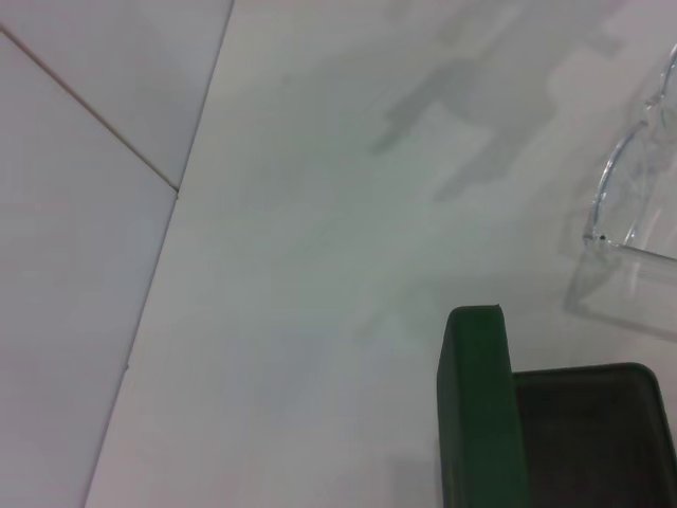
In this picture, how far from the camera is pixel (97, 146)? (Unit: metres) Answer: around 0.417m
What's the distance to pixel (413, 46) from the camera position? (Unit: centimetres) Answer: around 45.2cm
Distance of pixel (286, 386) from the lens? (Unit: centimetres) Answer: around 35.1cm
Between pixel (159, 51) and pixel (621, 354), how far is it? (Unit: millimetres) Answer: around 382mm
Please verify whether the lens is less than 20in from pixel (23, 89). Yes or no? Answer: yes
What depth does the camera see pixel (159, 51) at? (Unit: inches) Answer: around 19.2in
